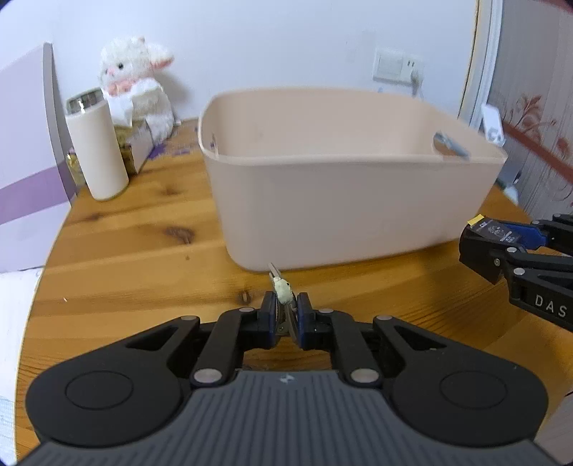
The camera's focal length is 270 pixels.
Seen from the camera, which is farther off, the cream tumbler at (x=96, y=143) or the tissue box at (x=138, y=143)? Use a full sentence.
Seen from the camera, of the cream tumbler at (x=96, y=143) and the tissue box at (x=138, y=143) the further one is the tissue box.
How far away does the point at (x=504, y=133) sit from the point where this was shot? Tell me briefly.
The depth of the point at (x=504, y=133) is 25.0 in.
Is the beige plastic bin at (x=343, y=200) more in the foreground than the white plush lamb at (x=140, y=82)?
yes
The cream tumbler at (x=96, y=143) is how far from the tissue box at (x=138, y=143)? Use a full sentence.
The direct distance between the tissue box at (x=138, y=143) and the cream tumbler at (x=96, y=143) works out to 4.2 in.
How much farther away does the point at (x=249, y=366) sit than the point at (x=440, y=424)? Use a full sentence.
Subtracting the depth of the point at (x=440, y=424) from that of the point at (x=249, y=366) gives 5.5 in.
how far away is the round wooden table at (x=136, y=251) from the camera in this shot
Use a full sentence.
The distance between the camera and the round wooden table at (x=136, y=251) comes out to 10.1 in.
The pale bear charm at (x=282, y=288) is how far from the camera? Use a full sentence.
From the lens, the pale bear charm at (x=282, y=288) is about 5.6 in away.
